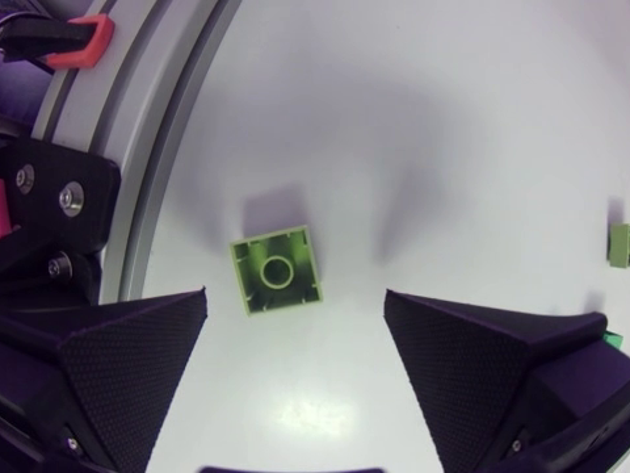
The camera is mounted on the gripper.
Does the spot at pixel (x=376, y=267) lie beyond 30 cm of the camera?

Nope.

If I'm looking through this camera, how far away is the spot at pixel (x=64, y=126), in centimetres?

9.6

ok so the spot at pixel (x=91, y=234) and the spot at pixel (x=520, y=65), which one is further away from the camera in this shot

spot at pixel (x=520, y=65)

